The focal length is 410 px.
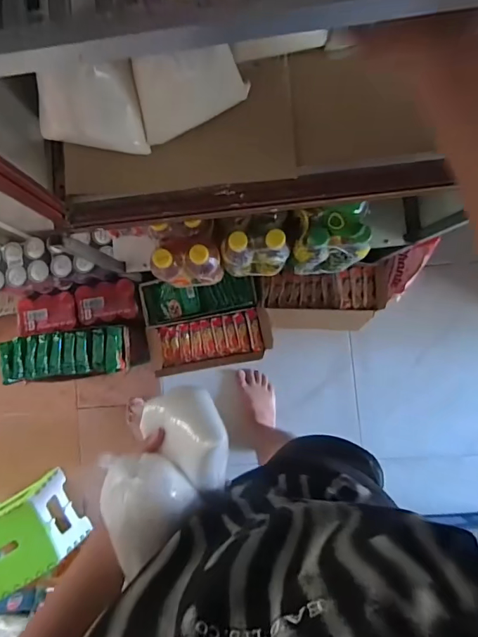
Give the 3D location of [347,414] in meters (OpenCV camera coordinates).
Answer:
(0.355, 0.314, 1.414)

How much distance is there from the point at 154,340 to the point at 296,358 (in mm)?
550

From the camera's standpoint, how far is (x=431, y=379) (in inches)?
52.09

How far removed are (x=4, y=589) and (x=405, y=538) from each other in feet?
4.569

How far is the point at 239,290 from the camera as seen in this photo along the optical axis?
1.090m

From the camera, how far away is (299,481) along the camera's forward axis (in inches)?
23.73

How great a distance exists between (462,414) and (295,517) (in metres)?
1.021

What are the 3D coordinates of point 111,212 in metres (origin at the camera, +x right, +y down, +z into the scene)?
(-0.174, -0.145, 0.531)

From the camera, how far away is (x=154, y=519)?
0.455 metres

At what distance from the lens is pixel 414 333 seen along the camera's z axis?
1341 mm

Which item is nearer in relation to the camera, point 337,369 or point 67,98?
point 67,98

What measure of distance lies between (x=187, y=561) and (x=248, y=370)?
101.2 centimetres

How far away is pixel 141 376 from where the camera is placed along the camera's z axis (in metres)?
1.435

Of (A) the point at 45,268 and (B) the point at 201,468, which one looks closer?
(B) the point at 201,468

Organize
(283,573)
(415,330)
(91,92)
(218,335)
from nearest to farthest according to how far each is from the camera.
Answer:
(283,573) < (91,92) < (218,335) < (415,330)

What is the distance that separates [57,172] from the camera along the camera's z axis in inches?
20.73

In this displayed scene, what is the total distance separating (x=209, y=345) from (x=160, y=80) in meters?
0.736

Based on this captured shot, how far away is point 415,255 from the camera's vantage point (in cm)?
114.7

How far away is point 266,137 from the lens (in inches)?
20.79

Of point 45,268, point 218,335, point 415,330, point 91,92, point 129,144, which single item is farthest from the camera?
point 415,330

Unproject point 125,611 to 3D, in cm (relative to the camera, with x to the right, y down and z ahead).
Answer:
(-9.1, 23.2, 32.8)

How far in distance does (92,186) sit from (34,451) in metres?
1.334
